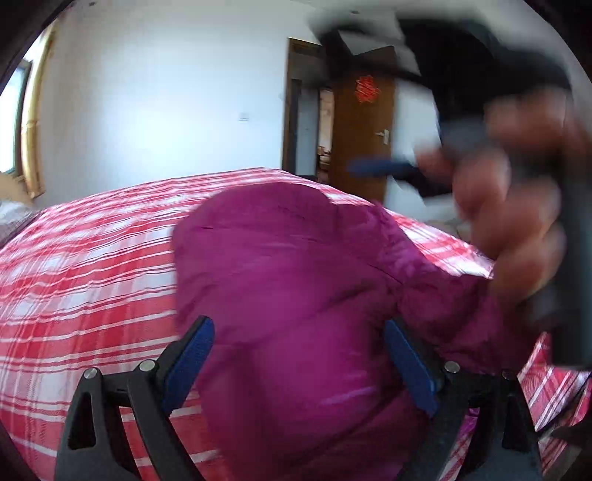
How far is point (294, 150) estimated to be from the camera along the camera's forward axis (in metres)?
3.711

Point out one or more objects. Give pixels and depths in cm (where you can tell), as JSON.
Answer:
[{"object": "magenta puffer jacket", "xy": [296, 281]}, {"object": "red plaid bedspread", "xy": [93, 266]}, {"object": "brown door", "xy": [363, 137], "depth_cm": 219.7}]

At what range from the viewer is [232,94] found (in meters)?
1.764

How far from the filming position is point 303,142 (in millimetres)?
3866

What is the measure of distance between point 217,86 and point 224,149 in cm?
67.6

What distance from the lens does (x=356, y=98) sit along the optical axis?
208.1 cm

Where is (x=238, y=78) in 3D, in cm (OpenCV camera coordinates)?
(-58.2, -172.9, 169.6)

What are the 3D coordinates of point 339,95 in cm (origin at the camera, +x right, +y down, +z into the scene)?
(51.7, -193.8, 226.2)

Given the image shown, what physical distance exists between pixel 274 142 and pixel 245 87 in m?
0.698

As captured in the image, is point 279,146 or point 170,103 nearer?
point 170,103

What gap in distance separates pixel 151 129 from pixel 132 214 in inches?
63.36

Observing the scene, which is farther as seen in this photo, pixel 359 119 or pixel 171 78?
pixel 359 119

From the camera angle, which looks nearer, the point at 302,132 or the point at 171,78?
the point at 171,78

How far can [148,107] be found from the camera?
1401 millimetres

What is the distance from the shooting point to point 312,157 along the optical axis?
13.425ft

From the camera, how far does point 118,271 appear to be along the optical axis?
0.296 meters

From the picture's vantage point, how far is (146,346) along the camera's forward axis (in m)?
0.183

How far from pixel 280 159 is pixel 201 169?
885mm
